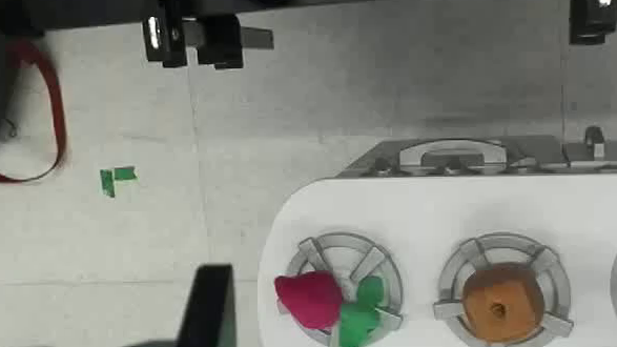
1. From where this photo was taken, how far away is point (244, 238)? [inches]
about 54.3 inches
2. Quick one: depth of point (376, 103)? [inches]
about 50.4 inches
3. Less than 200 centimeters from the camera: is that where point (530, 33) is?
yes
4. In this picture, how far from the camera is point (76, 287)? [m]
about 1.489 meters
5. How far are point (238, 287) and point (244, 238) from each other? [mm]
about 94 millimeters
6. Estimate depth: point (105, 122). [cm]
about 141.3 centimeters
